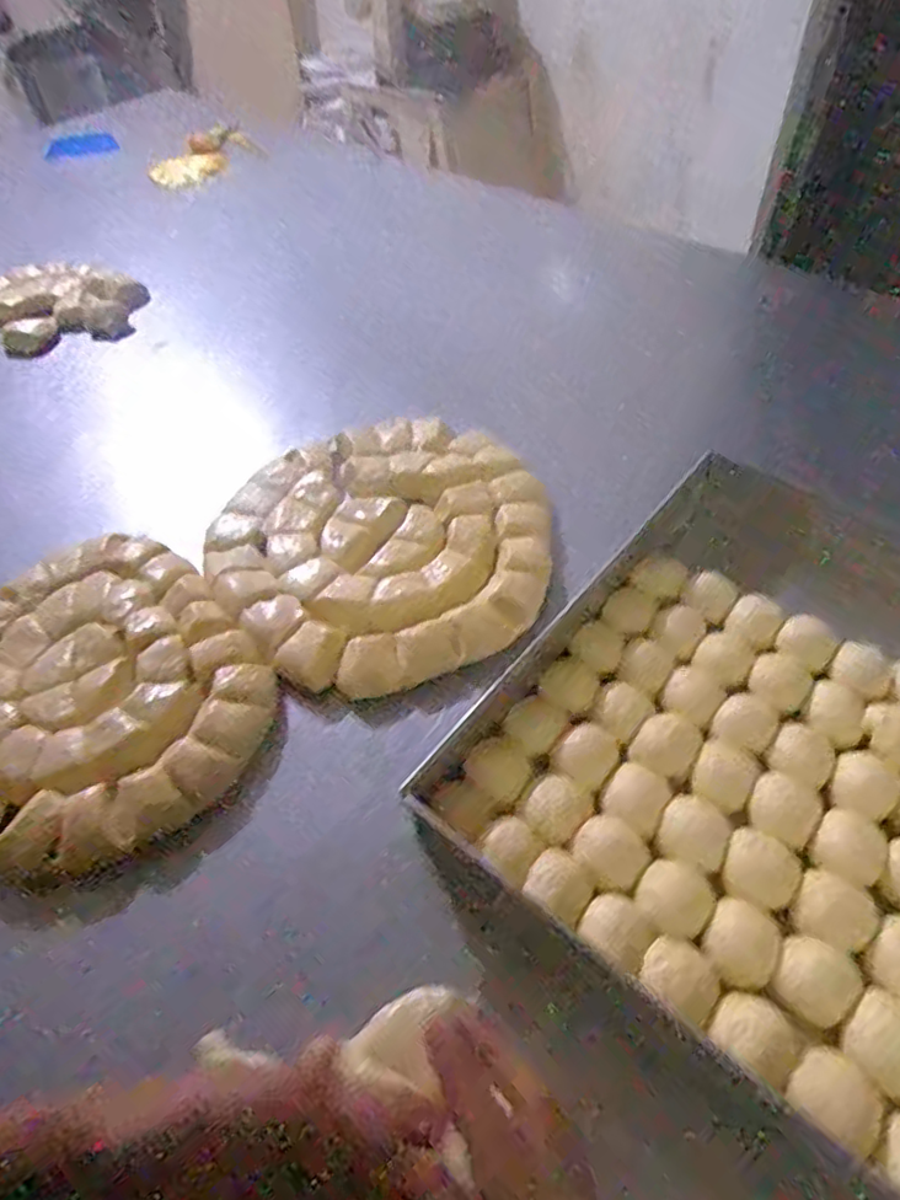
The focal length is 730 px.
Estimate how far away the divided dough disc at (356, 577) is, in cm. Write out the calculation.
Opposite edges: (203, 560), (552, 560)
True size ≈ 30.8 cm
Apparent size = 552 - 203 = 349 px
Depth = focal length · true size / apparent size = 730 · 30.8 / 349 = 64.4 cm
